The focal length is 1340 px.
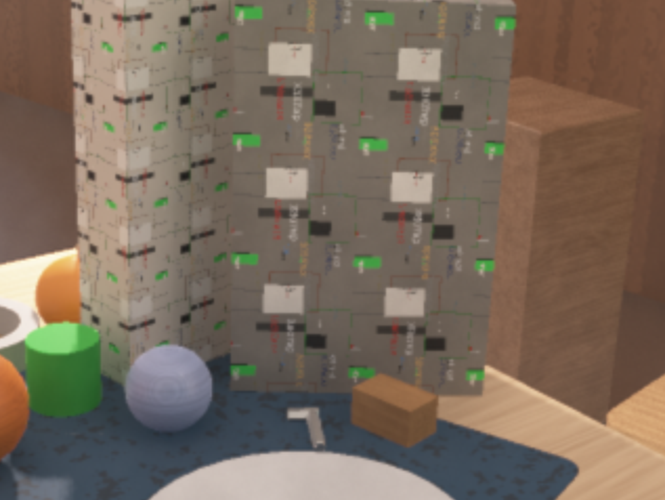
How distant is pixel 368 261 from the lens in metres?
0.916

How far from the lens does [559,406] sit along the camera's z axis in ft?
3.111

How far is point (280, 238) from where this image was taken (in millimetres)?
909

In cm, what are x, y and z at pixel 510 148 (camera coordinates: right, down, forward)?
(33.3, -19.0, 249.1)

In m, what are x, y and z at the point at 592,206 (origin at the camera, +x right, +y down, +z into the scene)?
(0.506, -0.084, 2.588)

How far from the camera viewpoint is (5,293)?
110.2 centimetres

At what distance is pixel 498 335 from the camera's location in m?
2.619

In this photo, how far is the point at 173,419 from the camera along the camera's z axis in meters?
0.868

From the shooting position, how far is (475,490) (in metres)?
0.836

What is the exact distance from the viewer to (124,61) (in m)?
0.863

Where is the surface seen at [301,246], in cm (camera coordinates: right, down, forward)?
(-2.1, -0.2, 91.2)

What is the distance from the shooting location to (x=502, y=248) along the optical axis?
8.405 feet
